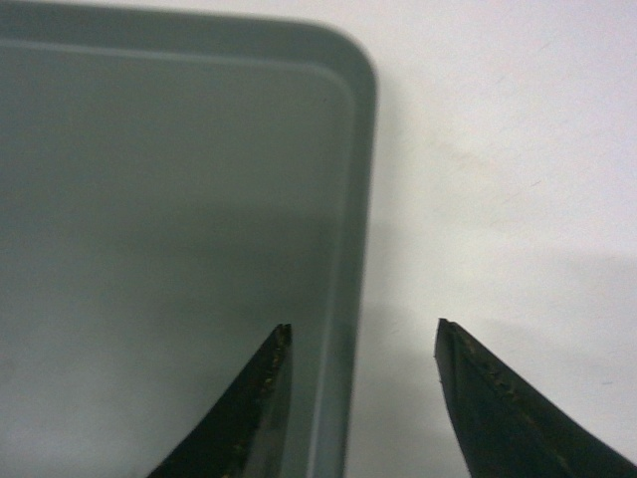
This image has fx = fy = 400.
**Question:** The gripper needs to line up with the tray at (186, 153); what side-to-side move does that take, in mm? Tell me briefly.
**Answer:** For the tray at (186, 153): 65 mm to the left.

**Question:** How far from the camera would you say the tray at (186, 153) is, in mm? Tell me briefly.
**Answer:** Roughly 158 mm.

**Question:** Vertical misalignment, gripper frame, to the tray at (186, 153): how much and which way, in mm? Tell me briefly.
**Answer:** About 22 mm up.

